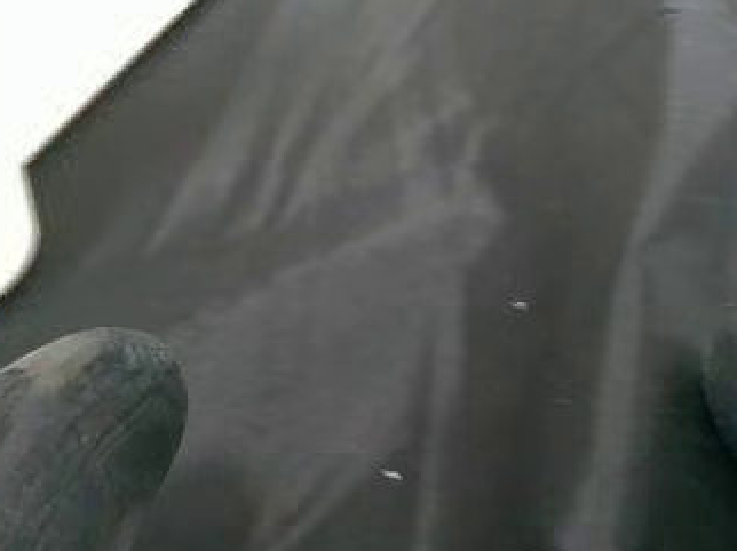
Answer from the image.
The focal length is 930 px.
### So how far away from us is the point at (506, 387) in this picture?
Approximately 11.8 centimeters.

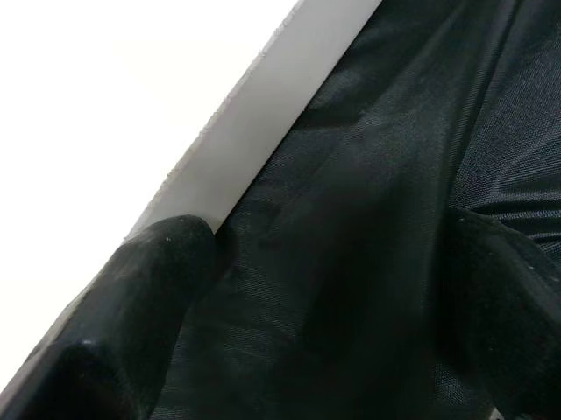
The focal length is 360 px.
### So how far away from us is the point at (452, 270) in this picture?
Approximately 8.3 centimeters.

